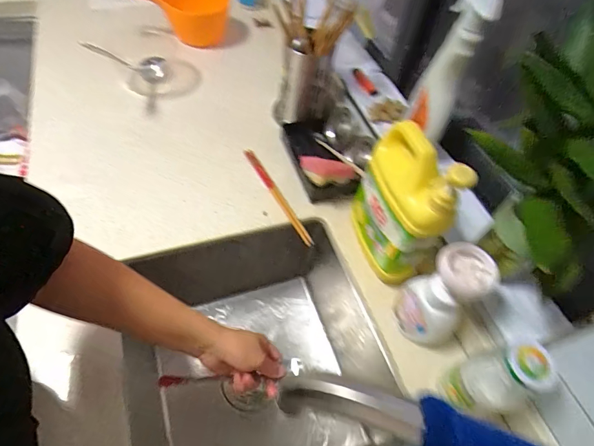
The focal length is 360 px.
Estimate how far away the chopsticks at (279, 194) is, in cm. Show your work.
Opposite edges: (246, 149), (311, 246)
True size parallel to the image plane ≈ 21.3 cm
Size in pixels = √((311 - 246)² + (246 - 149)²) = 117 px
Distance = focal length × true size / size in pixels = 360 × 21.3 / 117 = 65.5 cm
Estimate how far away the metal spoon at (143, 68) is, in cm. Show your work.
Opposite edges: (79, 44), (166, 62)
True size parallel to the image plane ≈ 17.6 cm
Size in pixels = √((166 - 79)² + (62 - 44)²) = 89 px
Distance = focal length × true size / size in pixels = 360 × 17.6 / 89 = 71.2 cm
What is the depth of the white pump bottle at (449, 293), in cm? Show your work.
Opposite edges: (483, 249), (405, 337)
True size parallel to the image plane ≈ 15.5 cm
Size in pixels = √((483 - 405)² + (337 - 249)²) = 118 px
Distance = focal length × true size / size in pixels = 360 × 15.5 / 118 = 47.3 cm
